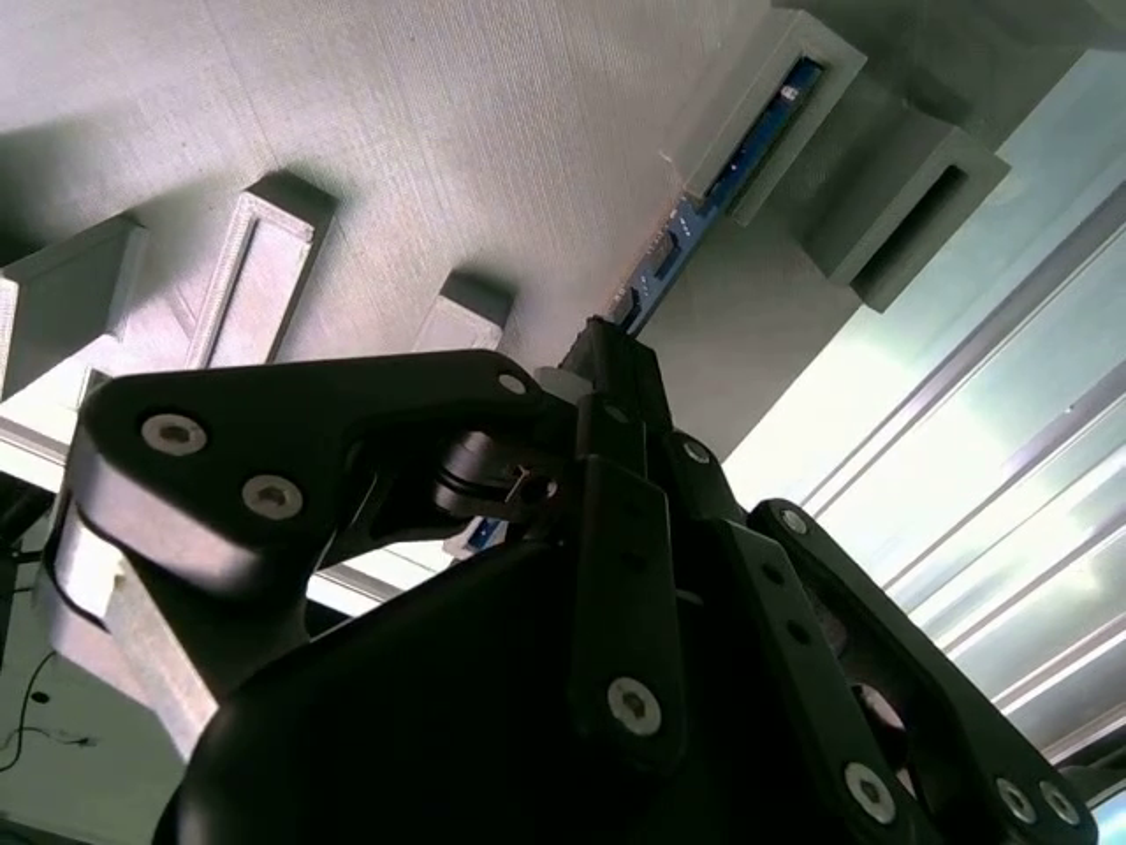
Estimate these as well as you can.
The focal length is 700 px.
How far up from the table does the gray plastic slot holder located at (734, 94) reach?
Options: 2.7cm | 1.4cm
2.7cm
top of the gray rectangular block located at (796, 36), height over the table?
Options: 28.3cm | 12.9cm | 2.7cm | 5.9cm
2.7cm
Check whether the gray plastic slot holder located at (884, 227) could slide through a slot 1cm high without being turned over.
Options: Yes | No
No
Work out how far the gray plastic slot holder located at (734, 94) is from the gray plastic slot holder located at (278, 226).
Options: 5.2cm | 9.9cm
9.9cm
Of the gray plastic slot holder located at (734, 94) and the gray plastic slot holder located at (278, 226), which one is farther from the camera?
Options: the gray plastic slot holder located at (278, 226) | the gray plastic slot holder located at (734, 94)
the gray plastic slot holder located at (278, 226)
